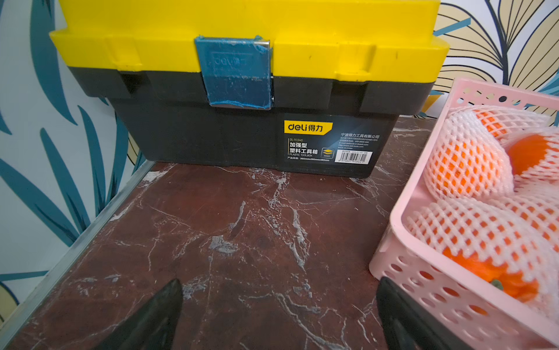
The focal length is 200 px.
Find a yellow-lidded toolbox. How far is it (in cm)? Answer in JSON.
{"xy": [247, 66], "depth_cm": 17.3}
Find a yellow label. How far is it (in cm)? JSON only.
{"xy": [293, 127], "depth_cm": 22.3}
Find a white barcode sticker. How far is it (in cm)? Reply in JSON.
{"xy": [356, 157], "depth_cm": 24.2}
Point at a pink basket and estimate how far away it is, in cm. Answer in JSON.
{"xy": [492, 321], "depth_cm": 11.9}
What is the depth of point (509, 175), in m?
0.201
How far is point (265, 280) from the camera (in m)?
0.186
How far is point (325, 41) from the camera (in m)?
0.160
